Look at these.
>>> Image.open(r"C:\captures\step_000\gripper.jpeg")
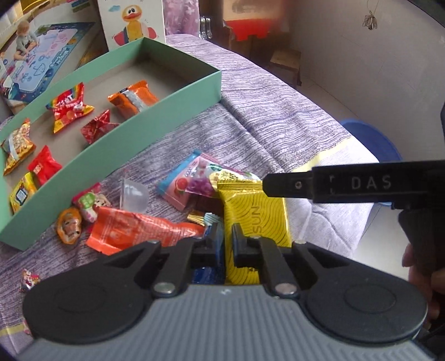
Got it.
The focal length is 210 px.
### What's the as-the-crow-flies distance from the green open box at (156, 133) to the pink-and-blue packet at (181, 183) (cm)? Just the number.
8.4

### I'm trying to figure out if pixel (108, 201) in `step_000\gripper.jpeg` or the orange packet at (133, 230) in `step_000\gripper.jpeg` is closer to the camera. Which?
orange packet at (133, 230) in `step_000\gripper.jpeg`

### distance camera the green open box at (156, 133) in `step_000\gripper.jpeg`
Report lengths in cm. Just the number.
25.3

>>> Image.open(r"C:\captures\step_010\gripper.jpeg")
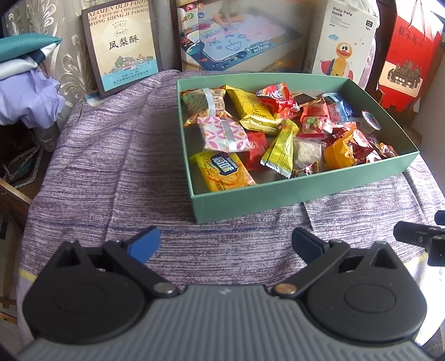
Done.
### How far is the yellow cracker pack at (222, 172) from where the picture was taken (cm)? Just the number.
23.9

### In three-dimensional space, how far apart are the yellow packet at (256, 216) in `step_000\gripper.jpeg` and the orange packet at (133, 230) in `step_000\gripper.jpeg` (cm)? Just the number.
10.7

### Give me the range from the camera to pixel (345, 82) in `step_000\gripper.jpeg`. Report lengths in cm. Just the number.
103.3

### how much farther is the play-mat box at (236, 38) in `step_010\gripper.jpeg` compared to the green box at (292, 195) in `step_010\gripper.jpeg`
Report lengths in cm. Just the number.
17.9

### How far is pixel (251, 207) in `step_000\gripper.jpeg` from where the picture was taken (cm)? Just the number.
18.1

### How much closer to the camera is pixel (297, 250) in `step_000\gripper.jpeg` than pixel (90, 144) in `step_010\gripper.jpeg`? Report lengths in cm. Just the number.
20.5

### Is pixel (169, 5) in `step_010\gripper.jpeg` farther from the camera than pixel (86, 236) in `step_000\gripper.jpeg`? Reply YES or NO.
YES

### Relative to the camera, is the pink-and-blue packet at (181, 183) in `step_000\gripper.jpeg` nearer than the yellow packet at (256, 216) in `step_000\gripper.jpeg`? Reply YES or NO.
NO

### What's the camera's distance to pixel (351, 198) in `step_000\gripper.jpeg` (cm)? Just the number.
9.5

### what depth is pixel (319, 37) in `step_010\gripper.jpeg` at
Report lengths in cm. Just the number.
33.6

